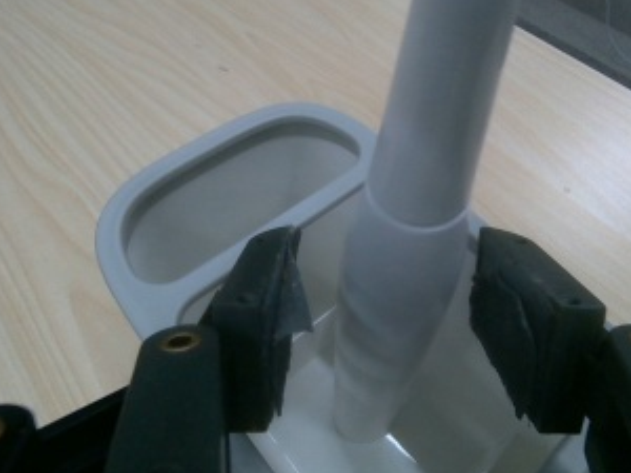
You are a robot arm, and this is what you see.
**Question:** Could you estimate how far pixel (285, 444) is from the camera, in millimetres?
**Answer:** Roughly 187mm.

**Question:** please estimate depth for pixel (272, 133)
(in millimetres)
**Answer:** Roughly 134mm.

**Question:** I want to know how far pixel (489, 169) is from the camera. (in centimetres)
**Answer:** Roughly 25.9cm.

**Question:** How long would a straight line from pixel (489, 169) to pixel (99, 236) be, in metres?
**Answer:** Roughly 0.215m.

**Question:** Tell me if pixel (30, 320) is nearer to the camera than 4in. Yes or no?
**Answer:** No.

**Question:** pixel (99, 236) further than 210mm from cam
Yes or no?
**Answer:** No.

